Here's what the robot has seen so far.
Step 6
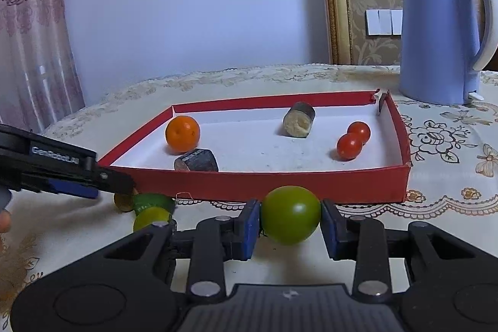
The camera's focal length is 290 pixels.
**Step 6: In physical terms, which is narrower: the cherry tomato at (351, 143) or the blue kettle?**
cherry tomato

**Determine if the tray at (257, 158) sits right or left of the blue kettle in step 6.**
left

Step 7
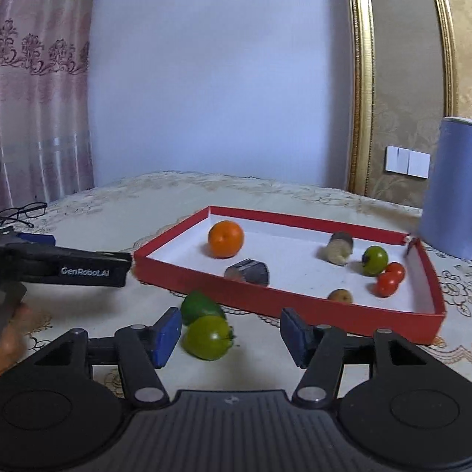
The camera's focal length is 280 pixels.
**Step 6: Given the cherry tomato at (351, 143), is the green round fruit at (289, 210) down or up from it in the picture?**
down

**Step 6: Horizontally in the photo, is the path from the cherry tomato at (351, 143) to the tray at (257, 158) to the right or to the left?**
left

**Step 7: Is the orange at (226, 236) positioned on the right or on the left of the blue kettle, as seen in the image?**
left

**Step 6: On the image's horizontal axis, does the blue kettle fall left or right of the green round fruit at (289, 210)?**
right

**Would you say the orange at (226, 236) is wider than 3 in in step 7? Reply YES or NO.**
NO

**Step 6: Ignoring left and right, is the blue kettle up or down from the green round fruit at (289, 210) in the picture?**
up

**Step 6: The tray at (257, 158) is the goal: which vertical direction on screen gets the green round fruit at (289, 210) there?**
up

